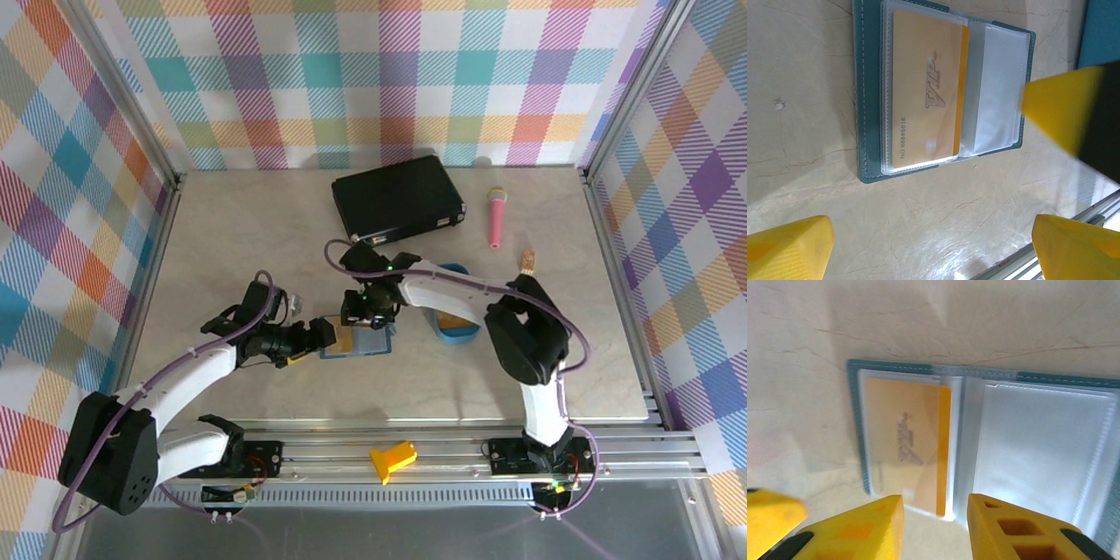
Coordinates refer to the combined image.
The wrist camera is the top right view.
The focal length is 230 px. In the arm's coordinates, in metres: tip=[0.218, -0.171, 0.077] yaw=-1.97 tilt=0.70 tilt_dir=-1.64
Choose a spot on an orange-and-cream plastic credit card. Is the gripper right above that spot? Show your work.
Orange-and-cream plastic credit card: pixel (922, 87)
Going straight down, the gripper lands at: (870, 181)
Gap right in the picture ≈ 0.030 m
Gap up in the picture ≈ 0.054 m
Picture right, in the arm's axes = (cos(yaw), sin(yaw)) = (cos(-1.97), sin(-1.97)) = (-0.389, -0.921)
Picture up, in the arm's axes = (-sin(yaw), cos(yaw)) = (0.921, -0.389)
Move = gap right × picture right + gap up × picture up = 0.030 × (-0.389, -0.921) + 0.054 × (0.921, -0.389) = (0.038, -0.049) m
New position = tip + move = (0.218, -0.171) + (0.038, -0.049) = (0.256, -0.220) m
Length of the move = √(0.038² + (-0.049)²) = 0.062 m
Lined up (within 0.02 m)? 0.062 ≥ 0.02, so no
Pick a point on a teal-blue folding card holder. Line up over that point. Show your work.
Teal-blue folding card holder: pixel (866, 116)
Going straight down, the gripper lands at: (870, 181)
Gap right in the picture ≈ -0.001 m
Gap up in the picture ≈ 0.040 m
Picture right, in the arm's axes = (cos(yaw), sin(yaw)) = (cos(-1.97), sin(-1.97)) = (-0.389, -0.921)
Picture up, in the arm's axes = (-sin(yaw), cos(yaw)) = (0.921, -0.389)
Move = gap right × picture right + gap up × picture up = -0.001 × (-0.389, -0.921) + 0.040 × (0.921, -0.389) = (0.037, -0.015) m
New position = tip + move = (0.218, -0.171) + (0.037, -0.015) = (0.255, -0.186) m
Length of the move = √(0.037² + (-0.015)²) = 0.040 m
Already lined up (within 0.02 m)? 0.040 ≥ 0.02, so no
